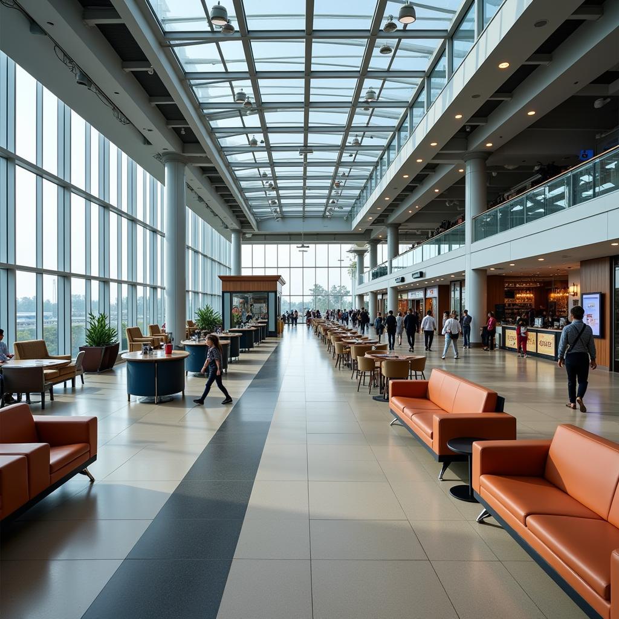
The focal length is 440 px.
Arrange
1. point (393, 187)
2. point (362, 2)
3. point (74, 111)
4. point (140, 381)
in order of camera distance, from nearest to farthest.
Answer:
point (140, 381), point (362, 2), point (74, 111), point (393, 187)

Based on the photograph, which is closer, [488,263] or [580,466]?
[580,466]

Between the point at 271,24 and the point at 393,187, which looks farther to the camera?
the point at 393,187

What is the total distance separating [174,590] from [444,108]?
12535 millimetres

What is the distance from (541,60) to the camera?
403 inches

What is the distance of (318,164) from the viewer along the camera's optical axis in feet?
65.4

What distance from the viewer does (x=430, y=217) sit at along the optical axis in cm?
2994

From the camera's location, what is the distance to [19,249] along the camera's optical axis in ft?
30.9

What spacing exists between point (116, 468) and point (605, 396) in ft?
26.8

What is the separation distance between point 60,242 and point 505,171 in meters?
17.7

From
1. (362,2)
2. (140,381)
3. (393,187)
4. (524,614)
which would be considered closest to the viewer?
(524,614)

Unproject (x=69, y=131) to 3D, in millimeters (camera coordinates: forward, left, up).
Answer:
(11367, 6168, 4569)

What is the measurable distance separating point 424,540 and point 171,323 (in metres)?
12.9

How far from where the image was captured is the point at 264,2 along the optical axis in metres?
9.02

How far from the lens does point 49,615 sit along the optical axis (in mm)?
2270

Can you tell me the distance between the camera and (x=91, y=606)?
2332 mm

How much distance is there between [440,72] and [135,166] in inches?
428

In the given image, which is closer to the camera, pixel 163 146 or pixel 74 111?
pixel 74 111

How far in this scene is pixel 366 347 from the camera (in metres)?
10.2

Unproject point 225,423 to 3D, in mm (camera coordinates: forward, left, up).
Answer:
(6090, 1160, -1567)

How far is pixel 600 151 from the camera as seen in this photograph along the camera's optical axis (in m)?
14.8

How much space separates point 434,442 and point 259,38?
946 centimetres

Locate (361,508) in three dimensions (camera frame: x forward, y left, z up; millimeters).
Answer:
(3504, -409, -1571)
